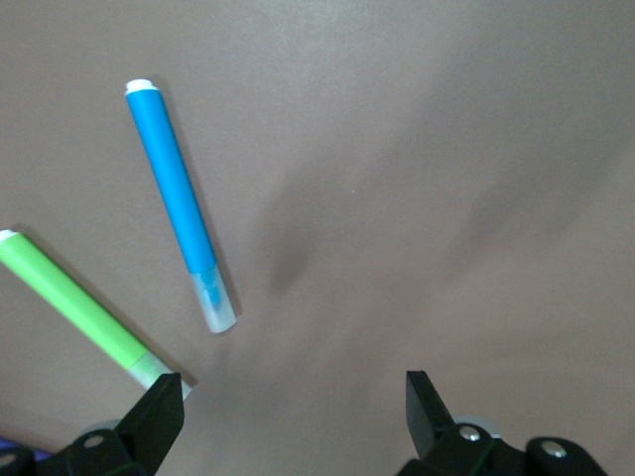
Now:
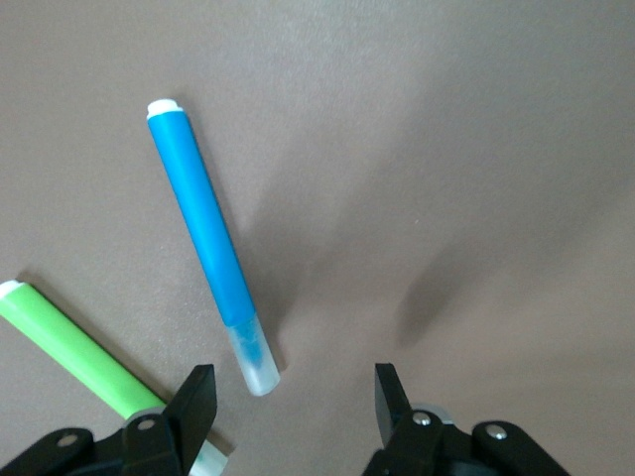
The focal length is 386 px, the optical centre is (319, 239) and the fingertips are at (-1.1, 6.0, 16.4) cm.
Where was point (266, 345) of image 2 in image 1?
[224, 291]
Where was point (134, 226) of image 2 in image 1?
[114, 187]
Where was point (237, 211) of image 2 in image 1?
[202, 177]
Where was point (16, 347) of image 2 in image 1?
[10, 289]
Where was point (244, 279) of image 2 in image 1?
[207, 235]
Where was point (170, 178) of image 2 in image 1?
[145, 147]
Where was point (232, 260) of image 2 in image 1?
[197, 219]
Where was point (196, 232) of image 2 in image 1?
[167, 194]
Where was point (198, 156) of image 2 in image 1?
[170, 129]
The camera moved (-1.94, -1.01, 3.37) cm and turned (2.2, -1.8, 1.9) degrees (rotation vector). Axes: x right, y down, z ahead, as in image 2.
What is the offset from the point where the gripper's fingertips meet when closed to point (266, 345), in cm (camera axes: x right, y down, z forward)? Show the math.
Same point in image 1: (224, 291)
Lens distortion: small
Without the rotation = (224, 291) rotated by (-2.2, 1.8, -1.9) degrees = (238, 309)
Disparity in y = 309 - 345 = -36 px
Pixels from centre = 309 - 239 = 70 px
Depth = (focal length * move down - pixels from centre * move ahead) / disparity = (386 * (-1.01) - 70 * 3.37) / (-36) = (-389.86 - 235.9) / (-36) = -625.76 / (-36) = 17.4 cm
Right of the camera = (x - centre x) * depth / focal length = (266 - 319) * 17.4 / 386 = -2.4 cm
Down from the camera = (y - centre y) * depth / focal length = (345 - 239) * 17.4 / 386 = 4.8 cm
Offset = (right, down, depth) - fingertips = (-2.4, 4.8, 17.4) - (-1.1, 6.0, 16.4) = (-1.3, -1.2, 1.0) cm
Between the fingers? maybe
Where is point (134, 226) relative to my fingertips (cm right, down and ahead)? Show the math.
Same point in image 1: (114, 187)
Lens distortion: small
Without the rotation = (114, 187) rotated by (-2.2, 1.8, -1.9) degrees = (129, 209)
Disparity in y = 209 - 226 = -17 px
Pixels from centre = 209 - 239 = -30 px
Depth = (focal length * move down - pixels from centre * move ahead) / disparity = (386 * (-1.01) - (-30) * 3.37) / (-17) = (-389.86 - (-101.1)) / (-17) = -288.76 / (-17) = 17.0 cm
Right of the camera = (x - centre x) * depth / focal length = (134 - 319) * 17.0 / 386 = -8.1 cm
Down from the camera = (y - centre y) * depth / focal length = (226 - 239) * 17.0 / 386 = -0.6 cm
Offset = (right, down, depth) - fingertips = (-8.1, -0.6, 17.0) - (-1.1, 6.0, 16.4) = (-7.0, -6.6, 0.6) cm
Between the fingers? no
